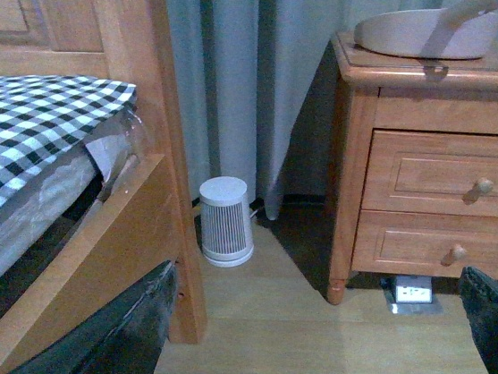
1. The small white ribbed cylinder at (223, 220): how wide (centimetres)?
12.2 cm
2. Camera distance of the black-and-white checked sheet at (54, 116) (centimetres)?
30.7 cm
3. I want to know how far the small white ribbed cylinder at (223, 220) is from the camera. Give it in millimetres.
834 mm
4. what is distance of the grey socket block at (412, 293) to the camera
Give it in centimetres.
75.9 cm
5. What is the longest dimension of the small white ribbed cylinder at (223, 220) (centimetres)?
22.3 cm
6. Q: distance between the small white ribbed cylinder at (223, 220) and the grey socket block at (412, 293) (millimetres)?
448 mm
